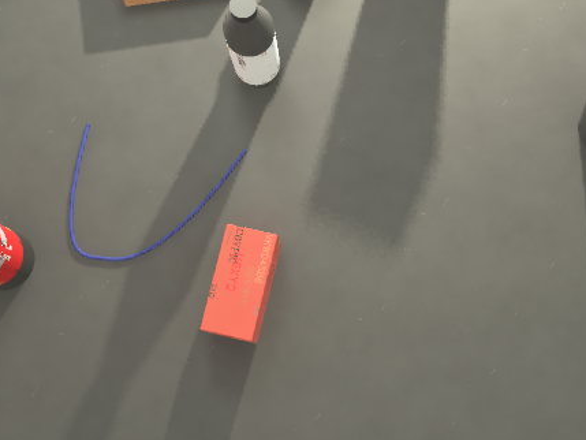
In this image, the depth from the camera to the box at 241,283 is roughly 96.9 centimeters.
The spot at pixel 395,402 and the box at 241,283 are 24.0 centimeters apart.
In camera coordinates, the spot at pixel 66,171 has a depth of 108.1 centimeters.
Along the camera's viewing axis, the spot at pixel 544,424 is 99.3 centimeters out.
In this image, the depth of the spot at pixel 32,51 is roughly 111.4 centimeters.
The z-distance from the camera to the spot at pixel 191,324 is 103.6 centimeters.
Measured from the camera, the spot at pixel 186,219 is 105.6 centimeters away.
